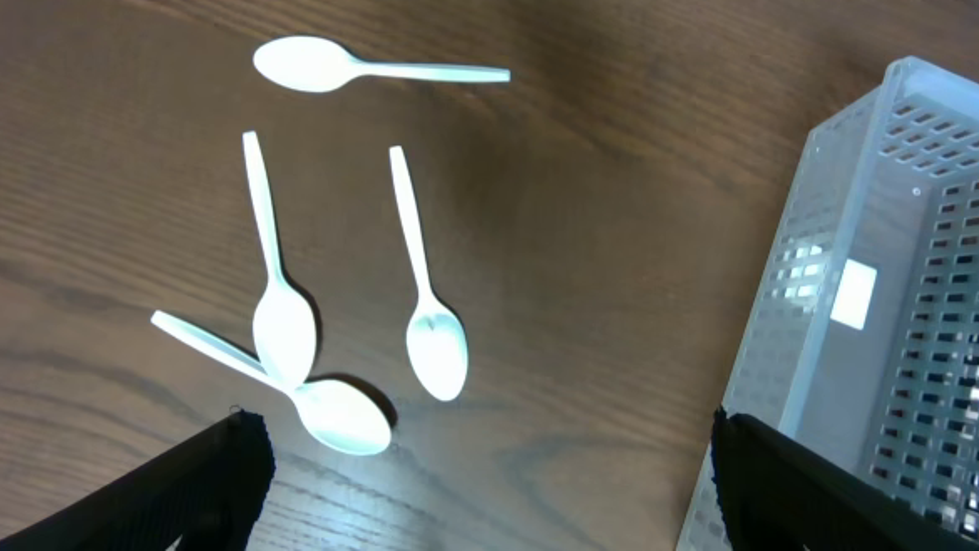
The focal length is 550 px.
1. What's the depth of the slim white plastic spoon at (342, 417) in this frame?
The range from the camera to the slim white plastic spoon at (342, 417) is 0.337 m.
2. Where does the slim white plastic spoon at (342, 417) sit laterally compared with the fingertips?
The lateral move that lines the hand up with the slim white plastic spoon at (342, 417) is 0.090 m left.
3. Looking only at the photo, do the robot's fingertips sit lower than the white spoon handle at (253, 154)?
Yes.
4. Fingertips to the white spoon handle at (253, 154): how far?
From the fingertips, the distance to the white spoon handle at (253, 154) comes to 0.320 m.
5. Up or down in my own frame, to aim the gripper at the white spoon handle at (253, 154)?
For pointing at the white spoon handle at (253, 154), the required vertical shift in the end effector's frame is down.
